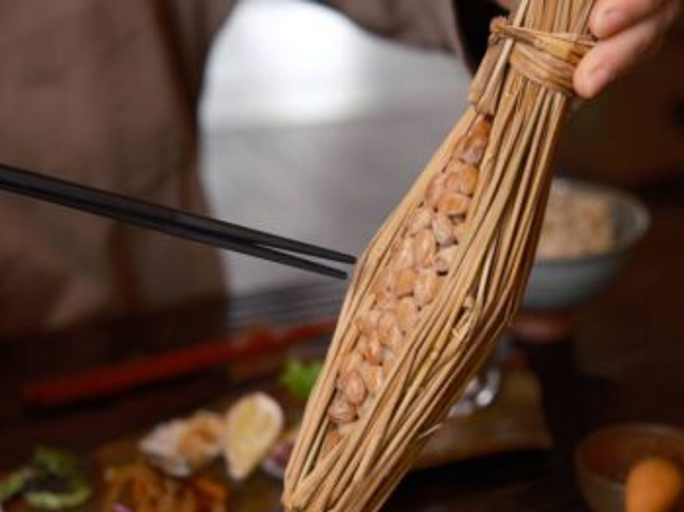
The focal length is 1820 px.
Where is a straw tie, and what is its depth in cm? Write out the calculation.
Position in the image: (528, 59)
Edges: (475, 77), (593, 42)
Apparent span = sqrt((593 - 475)^2 + (77 - 42)^2) = 123 px
True span: about 5.9 cm
Distance = focal length * true span / apparent span = 1820 * 5.9 / 123 = 87.3 cm
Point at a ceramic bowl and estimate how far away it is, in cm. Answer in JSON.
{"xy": [632, 448], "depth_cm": 111.9}
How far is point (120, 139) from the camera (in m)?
1.42
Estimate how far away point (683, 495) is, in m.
1.05
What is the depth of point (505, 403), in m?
1.19
